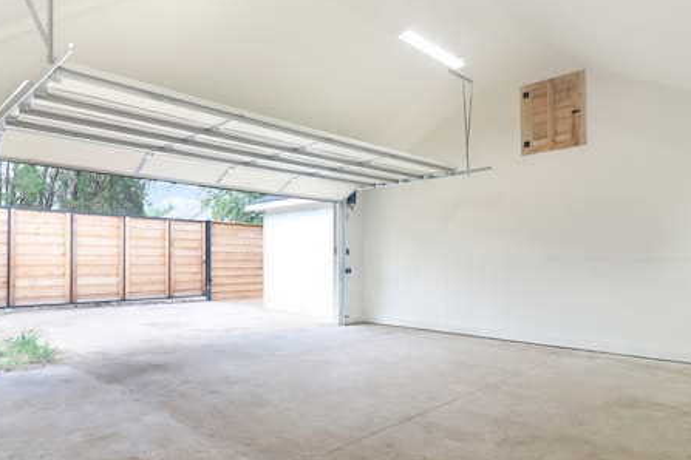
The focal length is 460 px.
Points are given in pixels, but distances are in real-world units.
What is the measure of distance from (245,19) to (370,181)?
3.37 meters

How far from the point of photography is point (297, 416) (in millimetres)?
3184

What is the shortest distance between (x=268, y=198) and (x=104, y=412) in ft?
25.4

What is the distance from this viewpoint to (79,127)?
4.23 metres

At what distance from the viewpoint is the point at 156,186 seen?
20385 millimetres

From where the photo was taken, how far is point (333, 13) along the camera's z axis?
4.70 metres

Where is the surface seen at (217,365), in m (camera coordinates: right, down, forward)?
(-1.35, 1.42, 4.72)

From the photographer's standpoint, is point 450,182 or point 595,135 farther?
point 450,182

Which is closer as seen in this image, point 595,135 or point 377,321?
point 595,135

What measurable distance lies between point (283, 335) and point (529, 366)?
3324mm

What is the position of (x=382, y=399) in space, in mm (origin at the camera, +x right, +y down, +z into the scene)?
(287, 1339, 3606)

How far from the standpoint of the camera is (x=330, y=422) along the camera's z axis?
121 inches

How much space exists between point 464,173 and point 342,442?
4411mm

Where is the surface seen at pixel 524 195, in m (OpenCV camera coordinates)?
(2.37, -0.46, 6.20)

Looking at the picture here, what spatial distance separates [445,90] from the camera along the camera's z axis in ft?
21.5

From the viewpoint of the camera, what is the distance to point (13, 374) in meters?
4.26

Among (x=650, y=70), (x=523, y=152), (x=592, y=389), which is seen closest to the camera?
(x=592, y=389)

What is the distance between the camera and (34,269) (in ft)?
29.5

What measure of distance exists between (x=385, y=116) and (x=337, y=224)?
2.06 m

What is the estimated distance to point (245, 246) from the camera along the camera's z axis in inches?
493

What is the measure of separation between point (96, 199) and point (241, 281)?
7.76 m

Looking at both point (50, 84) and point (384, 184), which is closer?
point (50, 84)

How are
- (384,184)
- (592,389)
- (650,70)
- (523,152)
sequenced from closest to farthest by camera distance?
(592,389)
(650,70)
(523,152)
(384,184)
